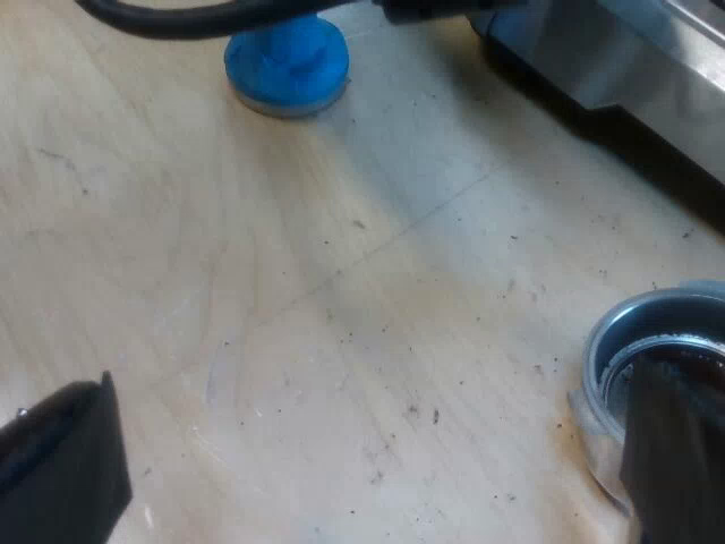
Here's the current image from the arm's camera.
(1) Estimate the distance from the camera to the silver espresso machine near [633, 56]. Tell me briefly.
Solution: It's 24.1 cm away.
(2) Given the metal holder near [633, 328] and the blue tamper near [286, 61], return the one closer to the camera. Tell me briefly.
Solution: The metal holder is closest.
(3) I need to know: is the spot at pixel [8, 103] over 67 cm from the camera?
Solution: no
